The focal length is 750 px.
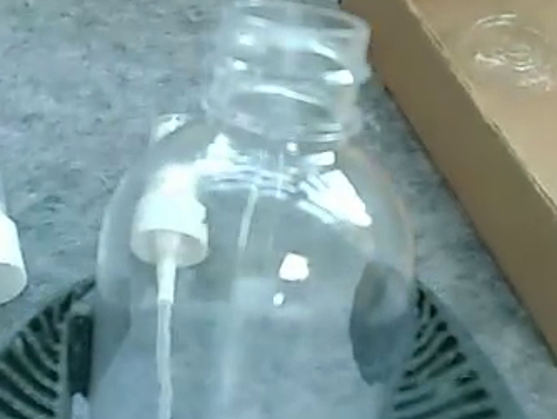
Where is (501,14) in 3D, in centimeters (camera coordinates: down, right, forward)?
(-7.1, 8.0, 27.4)

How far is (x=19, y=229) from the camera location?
0.211m

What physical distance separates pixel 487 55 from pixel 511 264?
0.086m

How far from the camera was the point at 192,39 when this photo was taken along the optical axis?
260 millimetres

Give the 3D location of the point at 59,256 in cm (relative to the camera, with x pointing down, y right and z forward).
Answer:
(1.3, -6.1, 20.8)

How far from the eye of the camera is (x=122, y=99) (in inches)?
9.50

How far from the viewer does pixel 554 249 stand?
0.188 meters

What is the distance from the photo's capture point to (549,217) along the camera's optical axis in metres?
0.185

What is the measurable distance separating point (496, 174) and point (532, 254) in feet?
0.073

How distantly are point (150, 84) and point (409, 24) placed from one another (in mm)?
86

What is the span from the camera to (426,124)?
232 millimetres

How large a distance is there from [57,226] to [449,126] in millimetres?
116

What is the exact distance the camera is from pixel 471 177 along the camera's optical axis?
21.6cm

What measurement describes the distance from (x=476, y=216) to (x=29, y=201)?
129 mm

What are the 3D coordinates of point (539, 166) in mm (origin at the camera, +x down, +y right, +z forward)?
(-14, 81, 239)

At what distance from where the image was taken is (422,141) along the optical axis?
0.781 feet

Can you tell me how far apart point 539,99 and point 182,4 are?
0.128 metres

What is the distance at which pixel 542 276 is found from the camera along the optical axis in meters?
0.197
